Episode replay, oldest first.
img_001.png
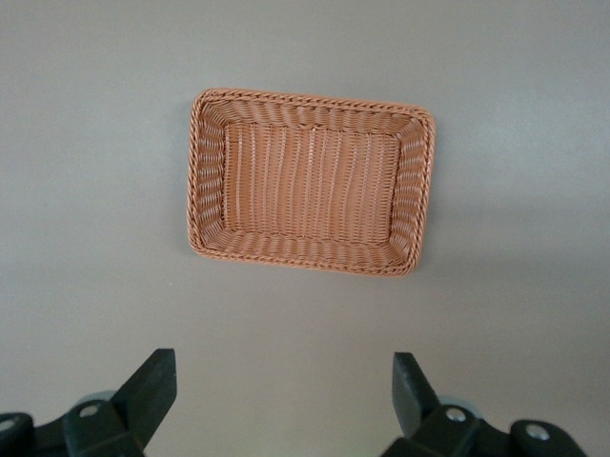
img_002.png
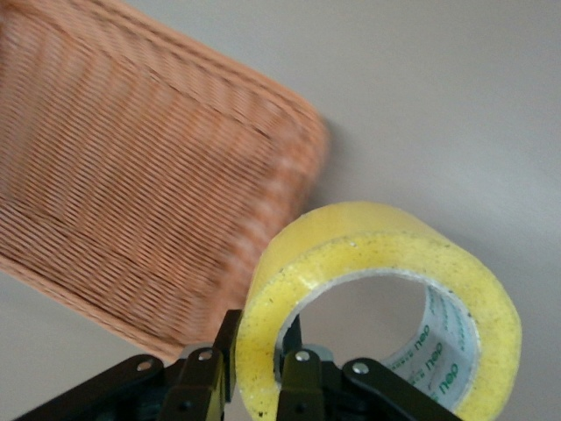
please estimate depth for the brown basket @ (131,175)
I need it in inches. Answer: It's roughly 12.8 in from the lens.
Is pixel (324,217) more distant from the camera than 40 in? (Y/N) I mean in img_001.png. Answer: N
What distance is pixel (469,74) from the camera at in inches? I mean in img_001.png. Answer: Somewhere near 21.6 in.
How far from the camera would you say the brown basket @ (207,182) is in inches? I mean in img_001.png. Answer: Looks like 22.2 in.
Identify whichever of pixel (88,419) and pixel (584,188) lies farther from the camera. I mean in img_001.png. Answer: I'd go with pixel (584,188).
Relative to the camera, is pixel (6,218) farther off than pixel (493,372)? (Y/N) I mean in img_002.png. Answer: Y
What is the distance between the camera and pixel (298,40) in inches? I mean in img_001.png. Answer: Estimated at 21.8 in.
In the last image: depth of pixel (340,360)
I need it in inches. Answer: Looks like 13.3 in.
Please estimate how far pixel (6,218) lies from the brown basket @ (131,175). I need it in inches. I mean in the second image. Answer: Best guess: 5.1 in.
